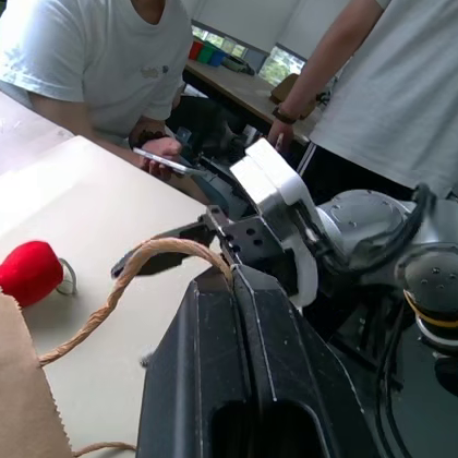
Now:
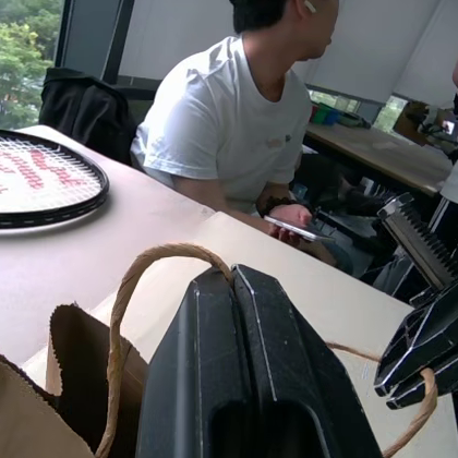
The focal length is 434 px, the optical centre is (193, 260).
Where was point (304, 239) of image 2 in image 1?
[175, 172]
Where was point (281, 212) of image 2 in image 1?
[153, 145]
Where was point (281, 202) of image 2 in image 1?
[155, 136]
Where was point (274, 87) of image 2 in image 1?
[151, 5]
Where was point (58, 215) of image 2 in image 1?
out of view
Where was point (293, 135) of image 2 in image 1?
[171, 67]
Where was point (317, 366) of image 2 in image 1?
on the gripper
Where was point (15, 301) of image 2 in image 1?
out of view
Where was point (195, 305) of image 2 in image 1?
on the gripper
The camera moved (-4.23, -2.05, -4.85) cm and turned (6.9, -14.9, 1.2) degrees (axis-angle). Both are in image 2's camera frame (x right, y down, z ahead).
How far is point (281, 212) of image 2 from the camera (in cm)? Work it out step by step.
In image 1: (153, 145)
Lens distortion: small
Corrected for the turn = (153, 145) rotated by (-6.9, 14.9, -1.2) degrees = (265, 199)
Shift in x = 265 - 281 = -16 px
Pixels from centre = 265 - 193 = 72 px
Depth = (focal length * move right - pixels from centre * move ahead) / shift = (434 * (-4.23) - 72 * (-4.85)) / (-16) = (-1835.82 - (-349.2)) / (-16) = -1486.62 / (-16) = 92.9 cm
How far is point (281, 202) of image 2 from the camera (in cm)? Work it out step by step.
In image 1: (155, 136)
Lens distortion: small
Corrected for the turn = (155, 136) rotated by (-6.9, 14.9, -1.2) degrees = (266, 190)
Shift in x = 266 - 281 = -15 px
Pixels from centre = 266 - 193 = 73 px
Depth = (focal length * move right - pixels from centre * move ahead) / shift = (434 * (-4.23) - 73 * (-4.85)) / (-15) = (-1835.82 - (-354.05)) / (-15) = -1481.77 / (-15) = 98.8 cm
